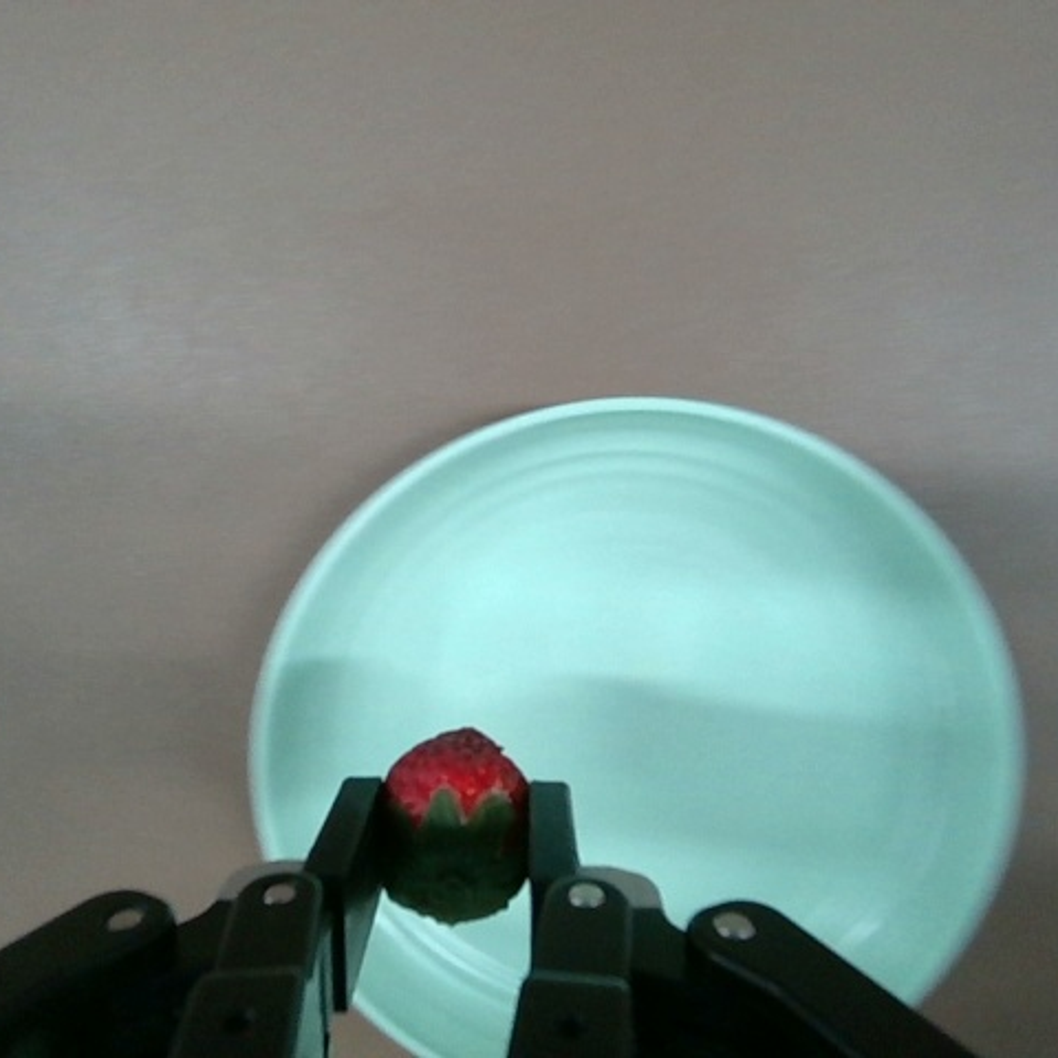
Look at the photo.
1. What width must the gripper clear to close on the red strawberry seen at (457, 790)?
About 25 millimeters
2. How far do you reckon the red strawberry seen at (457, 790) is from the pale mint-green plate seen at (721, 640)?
About 118 millimeters
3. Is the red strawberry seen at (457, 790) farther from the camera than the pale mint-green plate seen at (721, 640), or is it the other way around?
The pale mint-green plate
